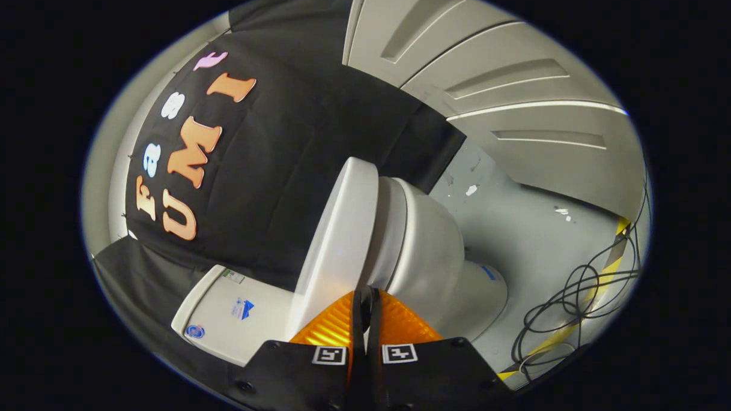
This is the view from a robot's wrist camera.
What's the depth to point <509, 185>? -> 516 millimetres
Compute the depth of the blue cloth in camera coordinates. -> I can't answer that: there isn't a blue cloth in the photo.
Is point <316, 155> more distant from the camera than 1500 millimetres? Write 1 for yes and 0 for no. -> 0
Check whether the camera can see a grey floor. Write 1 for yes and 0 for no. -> 1
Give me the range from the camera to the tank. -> 332 millimetres
